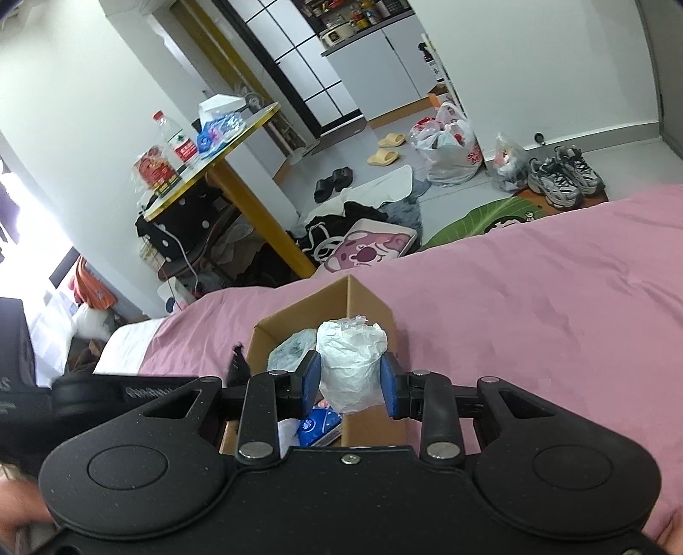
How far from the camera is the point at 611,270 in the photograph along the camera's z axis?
25.2cm

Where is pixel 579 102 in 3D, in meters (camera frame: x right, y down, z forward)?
(0.896, -0.704, 0.851)

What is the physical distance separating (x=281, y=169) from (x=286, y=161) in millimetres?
153

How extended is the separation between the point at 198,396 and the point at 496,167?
4.074 ft

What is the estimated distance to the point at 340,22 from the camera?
6.332 feet

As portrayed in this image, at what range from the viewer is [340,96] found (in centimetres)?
261.6

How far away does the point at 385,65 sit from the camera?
6.232ft

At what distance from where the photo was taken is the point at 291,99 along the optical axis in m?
2.69

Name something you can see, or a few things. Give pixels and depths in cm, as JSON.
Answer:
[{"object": "white wrapped roll", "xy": [350, 363], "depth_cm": 13.0}, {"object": "bed", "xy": [534, 308], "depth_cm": 28.9}]

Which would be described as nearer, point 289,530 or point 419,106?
point 289,530

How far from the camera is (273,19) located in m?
2.07

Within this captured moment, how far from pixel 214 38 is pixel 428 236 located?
9.372 feet

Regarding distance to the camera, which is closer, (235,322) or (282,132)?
(235,322)

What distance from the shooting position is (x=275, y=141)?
2.72 m

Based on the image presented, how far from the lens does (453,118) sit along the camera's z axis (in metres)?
1.20

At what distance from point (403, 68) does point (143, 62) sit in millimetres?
1700

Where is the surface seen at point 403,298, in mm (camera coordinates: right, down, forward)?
(67, 19, 401)
